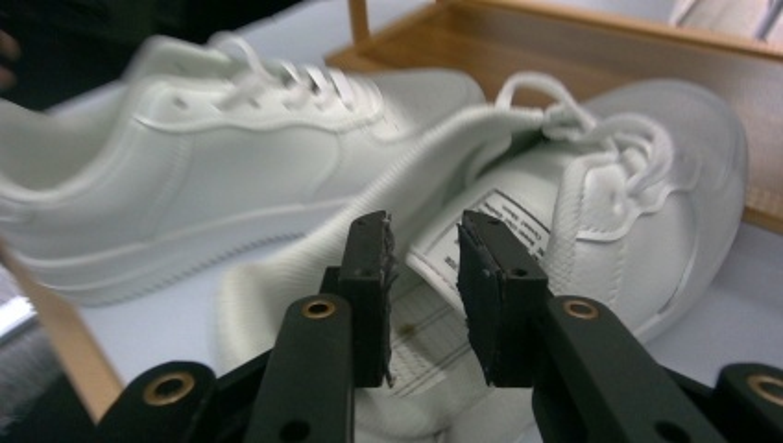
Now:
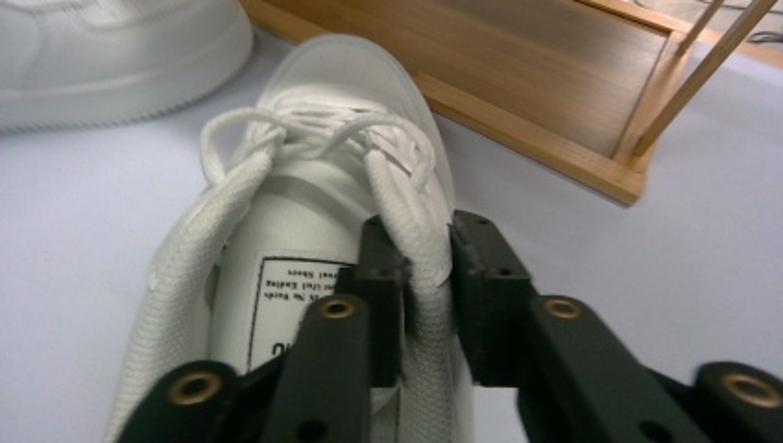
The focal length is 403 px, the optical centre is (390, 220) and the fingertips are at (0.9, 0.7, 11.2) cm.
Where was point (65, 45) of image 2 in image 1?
[356, 159]
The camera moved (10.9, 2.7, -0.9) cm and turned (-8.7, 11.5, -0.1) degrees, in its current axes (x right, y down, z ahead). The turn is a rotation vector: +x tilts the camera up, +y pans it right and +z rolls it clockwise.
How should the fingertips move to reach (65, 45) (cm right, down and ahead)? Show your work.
Same point in image 1: (356, 159)
Lens distortion: small
With the camera's turn undone = (356, 159) rotated by (8.7, -11.5, 0.1) degrees = (269, 90)
Disparity in x = 269 - 65 = 204 px
Pixels from centre = 269 - 390 = -121 px
Depth = (focal length * move right - pixels from centre * move ahead) / disparity = (403 * 10.9 - (-121) * (-0.9)) / 204 = (4392.7 - 108.9) / 204 = 4283.8 / 204 = 21.0 cm
Right of the camera ≈ -17.1 cm
Down from the camera ≈ -9.3 cm
From the fingertips = (right, down, depth) - fingertips = (-17.1, -9.3, 21.0) - (0.9, 0.7, 11.2) = (-18.0, -10.0, 9.8) cm
Would the fingertips close on that exact spot? no
